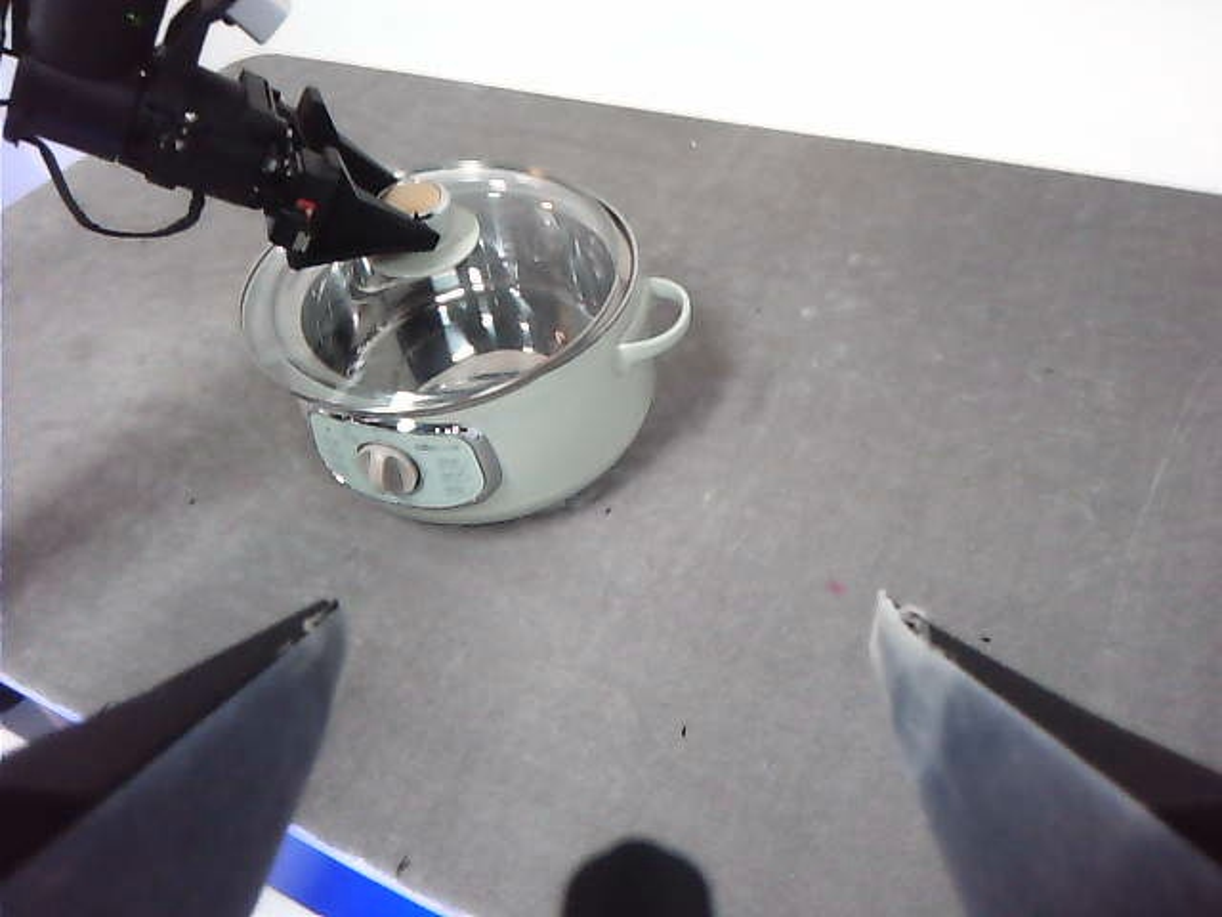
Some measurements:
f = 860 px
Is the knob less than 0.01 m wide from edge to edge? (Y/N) N
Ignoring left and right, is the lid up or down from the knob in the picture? up
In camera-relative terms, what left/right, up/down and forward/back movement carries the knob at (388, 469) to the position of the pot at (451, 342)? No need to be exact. right 0.01 m; up 0.09 m; forward 0.14 m
